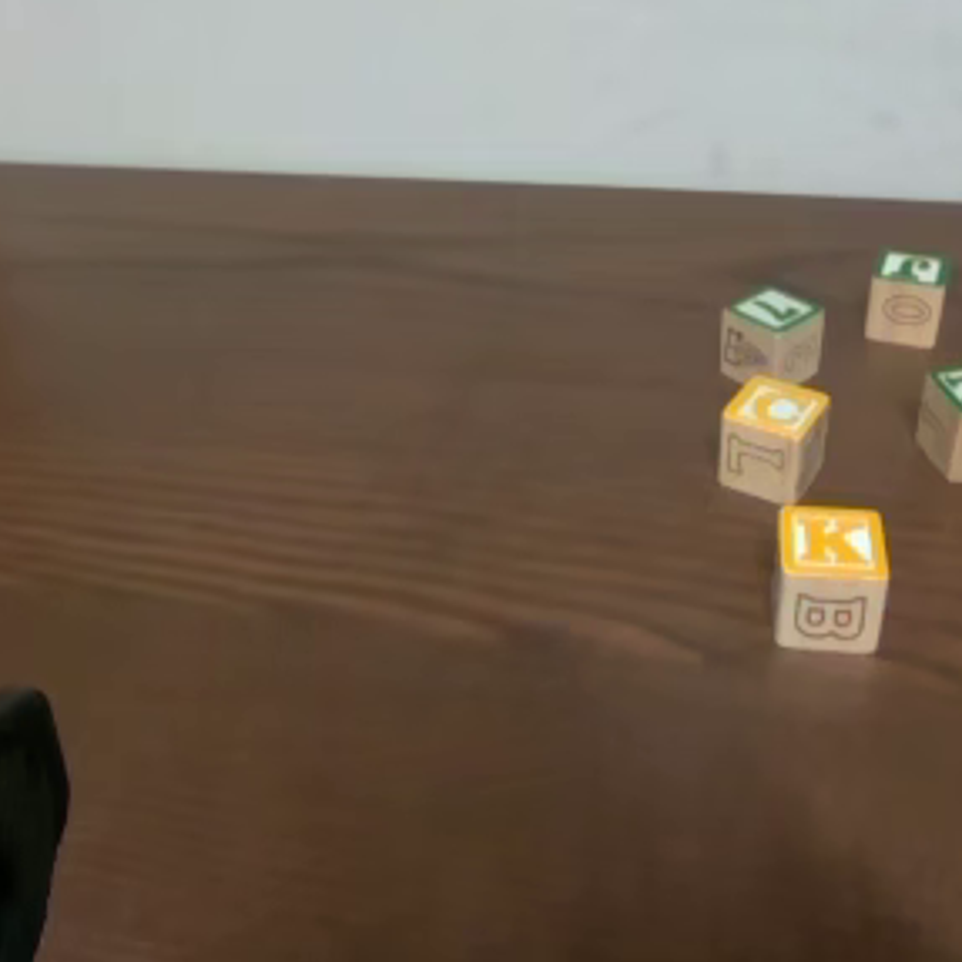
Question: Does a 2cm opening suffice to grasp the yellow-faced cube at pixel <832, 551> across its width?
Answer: no

